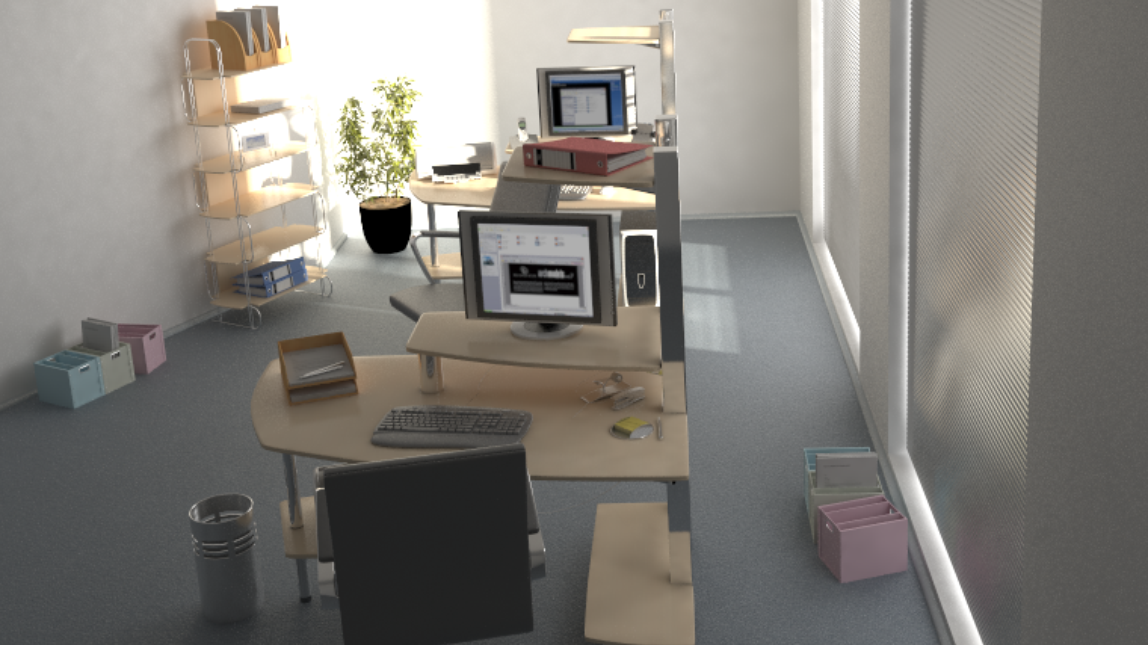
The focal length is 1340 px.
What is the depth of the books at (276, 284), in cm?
747.1
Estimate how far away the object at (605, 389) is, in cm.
430.9
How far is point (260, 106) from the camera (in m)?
7.293
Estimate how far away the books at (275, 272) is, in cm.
746.2
